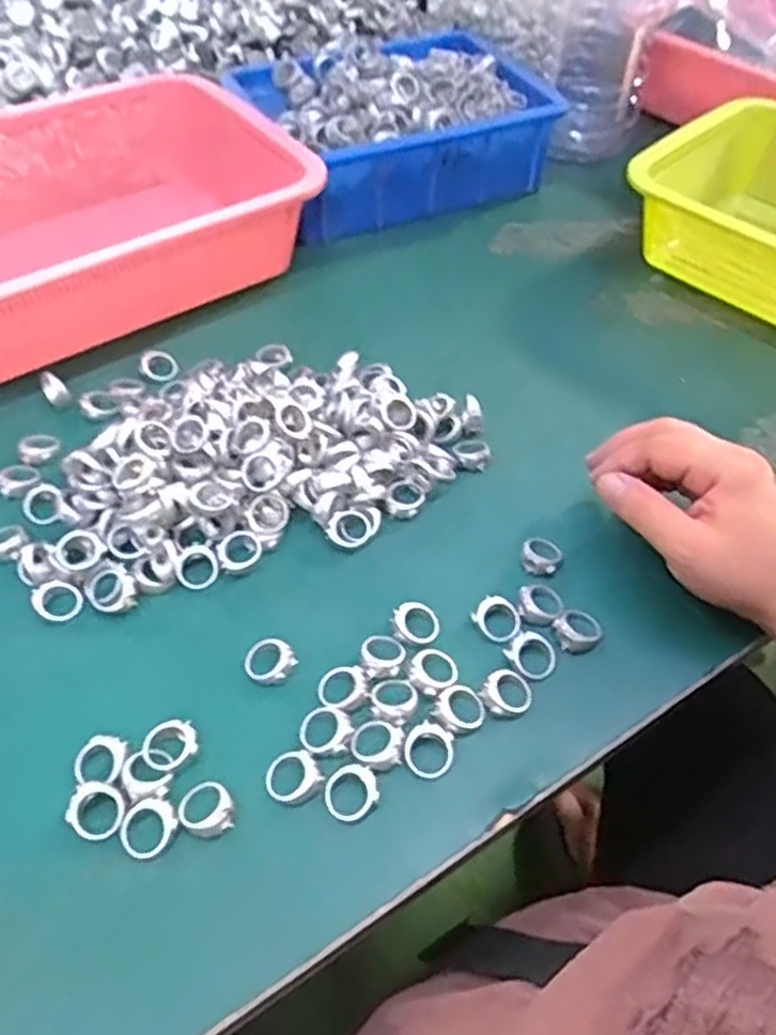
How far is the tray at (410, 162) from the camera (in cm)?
64.2
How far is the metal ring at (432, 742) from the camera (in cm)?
33.9
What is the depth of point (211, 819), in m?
0.317
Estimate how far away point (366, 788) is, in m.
0.325
